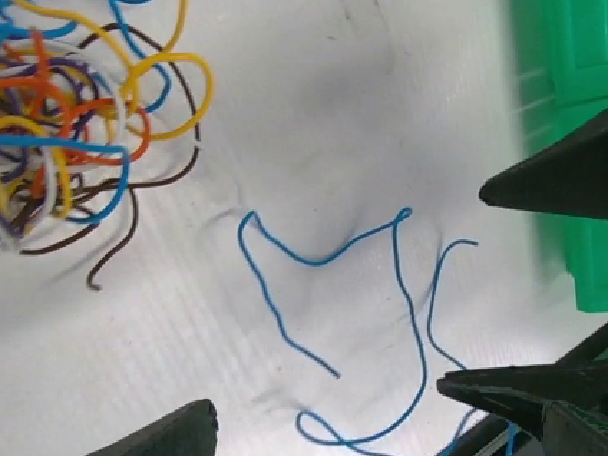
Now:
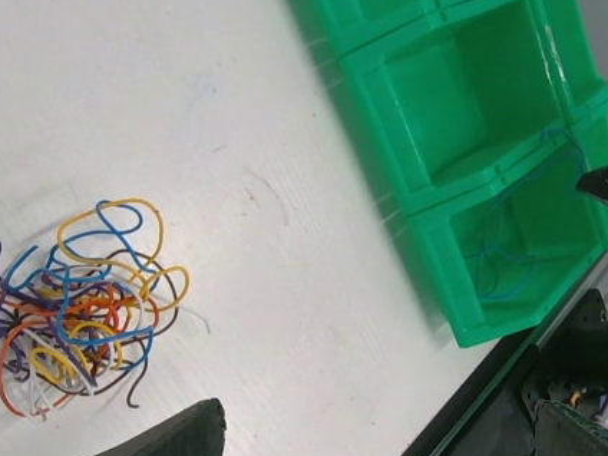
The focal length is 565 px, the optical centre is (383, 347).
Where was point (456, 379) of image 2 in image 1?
[557, 349]
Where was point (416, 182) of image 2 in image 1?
[590, 55]
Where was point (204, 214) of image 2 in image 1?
[270, 18]
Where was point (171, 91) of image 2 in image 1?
out of view
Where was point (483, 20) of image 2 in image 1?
out of view
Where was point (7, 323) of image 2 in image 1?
out of view
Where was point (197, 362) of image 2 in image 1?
[215, 243]
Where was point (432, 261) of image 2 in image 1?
hidden
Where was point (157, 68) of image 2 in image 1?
out of view
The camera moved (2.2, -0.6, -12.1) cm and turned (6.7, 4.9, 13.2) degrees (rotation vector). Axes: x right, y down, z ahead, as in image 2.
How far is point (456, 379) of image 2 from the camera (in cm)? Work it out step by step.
In image 1: (557, 349)
Lens distortion: small
With the camera's turn undone = (557, 349) rotated by (-6.7, -4.9, -13.2) degrees = (510, 380)
Parallax in x = 510 - 456 = 54 px
Pixels from centre = 510 - 383 = 127 px
Depth = (focal length * move right - pixels from centre * move ahead) / parallax = (565 * 2.2 - 127 * (-12.1)) / 54 = (1243 - (-1536.7)) / 54 = 2779.7 / 54 = 51.5 cm
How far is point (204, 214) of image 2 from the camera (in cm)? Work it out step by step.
In image 1: (270, 18)
Lens distortion: small
With the camera's turn undone = (270, 18) rotated by (-6.7, -4.9, -13.2) degrees = (164, 132)
Parallax in y = 132 - 214 = -82 px
Pixels from centre = 132 - 347 = -215 px
Depth = (focal length * move down - pixels from centre * move ahead) / parallax = (565 * (-0.6) - (-215) * (-12.1)) / (-82) = (-339 - 2601.5) / (-82) = -2940.5 / (-82) = 35.9 cm
